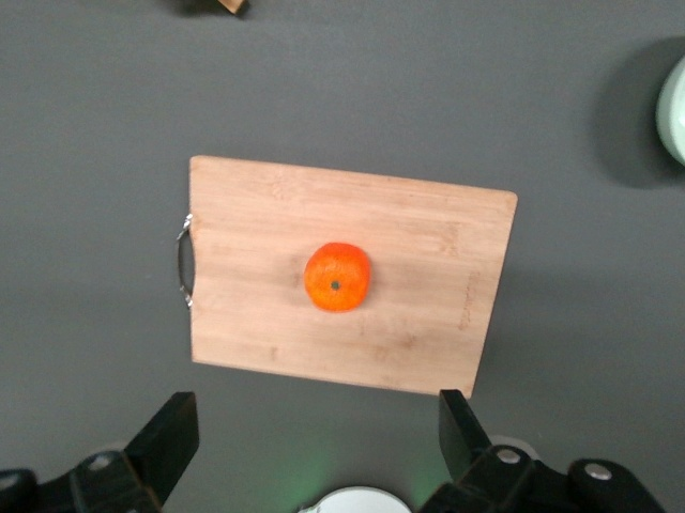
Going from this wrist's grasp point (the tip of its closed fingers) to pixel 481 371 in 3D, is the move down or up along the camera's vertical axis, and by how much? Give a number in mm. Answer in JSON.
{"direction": "down", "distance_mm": 66}

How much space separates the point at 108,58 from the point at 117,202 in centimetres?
14.4

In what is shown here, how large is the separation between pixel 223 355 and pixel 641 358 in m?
0.48

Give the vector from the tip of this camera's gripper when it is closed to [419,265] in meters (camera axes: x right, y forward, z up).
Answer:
(0.087, 0.270, 0.057)

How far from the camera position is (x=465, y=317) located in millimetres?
449

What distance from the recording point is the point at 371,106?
0.40m

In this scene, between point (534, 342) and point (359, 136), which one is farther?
point (534, 342)

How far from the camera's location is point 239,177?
42.0 centimetres

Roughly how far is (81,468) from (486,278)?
39.5cm

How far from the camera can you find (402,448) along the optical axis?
0.52m

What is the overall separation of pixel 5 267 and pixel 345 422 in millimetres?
442

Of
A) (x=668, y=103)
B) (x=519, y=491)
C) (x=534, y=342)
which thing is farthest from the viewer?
(x=534, y=342)

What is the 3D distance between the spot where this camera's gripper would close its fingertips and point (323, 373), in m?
0.32

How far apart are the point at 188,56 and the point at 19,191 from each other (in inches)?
9.66

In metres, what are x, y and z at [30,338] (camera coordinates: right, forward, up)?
(-0.388, 0.506, -0.095)

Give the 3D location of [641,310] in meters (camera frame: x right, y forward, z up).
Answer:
(0.321, 0.446, -0.054)

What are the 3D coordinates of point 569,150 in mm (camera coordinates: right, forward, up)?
(220, 404, 109)

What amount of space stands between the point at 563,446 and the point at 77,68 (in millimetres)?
684

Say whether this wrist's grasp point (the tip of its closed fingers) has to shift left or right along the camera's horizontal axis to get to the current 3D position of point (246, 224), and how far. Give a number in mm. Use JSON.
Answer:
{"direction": "left", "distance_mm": 93}

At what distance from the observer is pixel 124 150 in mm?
432

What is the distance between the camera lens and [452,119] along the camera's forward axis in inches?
15.86

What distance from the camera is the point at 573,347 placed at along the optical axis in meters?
0.46

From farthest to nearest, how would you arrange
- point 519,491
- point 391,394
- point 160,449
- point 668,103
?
point 391,394 > point 668,103 > point 160,449 > point 519,491

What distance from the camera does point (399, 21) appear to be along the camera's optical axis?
381 mm

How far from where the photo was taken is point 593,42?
0.38 m

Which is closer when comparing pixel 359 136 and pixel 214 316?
pixel 359 136

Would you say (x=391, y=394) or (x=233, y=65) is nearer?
(x=233, y=65)
